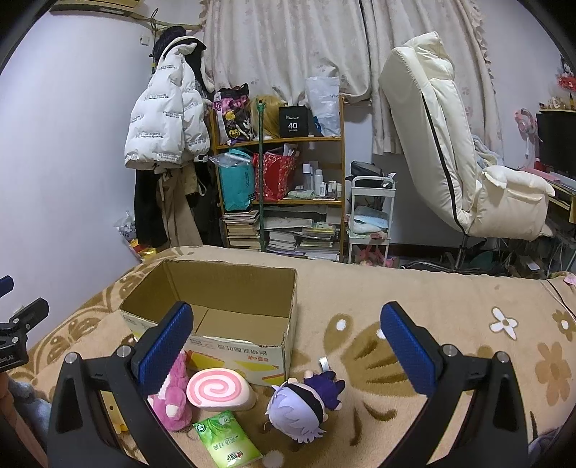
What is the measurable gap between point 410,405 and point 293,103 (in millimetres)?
1269

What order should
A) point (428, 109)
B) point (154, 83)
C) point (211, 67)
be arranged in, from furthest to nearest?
point (211, 67) → point (154, 83) → point (428, 109)

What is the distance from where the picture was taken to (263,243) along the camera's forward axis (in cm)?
122.0

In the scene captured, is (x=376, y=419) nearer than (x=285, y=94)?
Yes

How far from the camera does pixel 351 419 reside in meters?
0.201

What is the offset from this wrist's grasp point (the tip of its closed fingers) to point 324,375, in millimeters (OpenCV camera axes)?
(48, 141, 118)

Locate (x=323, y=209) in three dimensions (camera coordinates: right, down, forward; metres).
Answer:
(0.195, -0.162, 1.188)

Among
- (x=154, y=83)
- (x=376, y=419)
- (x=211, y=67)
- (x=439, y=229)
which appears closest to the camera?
(x=376, y=419)

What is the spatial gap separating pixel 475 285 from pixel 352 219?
617mm

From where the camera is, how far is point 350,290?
44.8 cm

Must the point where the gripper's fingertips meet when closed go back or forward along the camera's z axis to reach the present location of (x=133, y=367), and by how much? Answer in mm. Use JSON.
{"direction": "back", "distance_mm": 75}

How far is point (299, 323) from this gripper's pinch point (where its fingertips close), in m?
0.265

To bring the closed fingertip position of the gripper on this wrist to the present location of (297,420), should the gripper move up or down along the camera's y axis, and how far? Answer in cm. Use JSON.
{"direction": "down", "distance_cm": 15.5}

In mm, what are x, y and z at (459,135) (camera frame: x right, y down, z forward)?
(525, -315, 469)

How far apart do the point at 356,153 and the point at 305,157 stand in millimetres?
313

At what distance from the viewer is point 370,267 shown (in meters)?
0.533

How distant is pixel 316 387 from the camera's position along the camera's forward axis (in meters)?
0.222

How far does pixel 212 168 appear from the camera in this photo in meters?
1.281

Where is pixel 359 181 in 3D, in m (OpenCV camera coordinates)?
(0.303, -0.243, 0.881)

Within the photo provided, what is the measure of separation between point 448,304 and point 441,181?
45.1 cm

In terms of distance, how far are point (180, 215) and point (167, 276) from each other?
913 mm

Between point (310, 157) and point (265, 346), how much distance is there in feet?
4.042

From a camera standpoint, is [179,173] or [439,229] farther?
[439,229]

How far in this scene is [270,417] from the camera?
181 mm

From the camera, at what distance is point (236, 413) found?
8.62 inches

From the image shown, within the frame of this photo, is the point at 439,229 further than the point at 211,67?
Yes

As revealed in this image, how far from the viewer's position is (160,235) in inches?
44.13
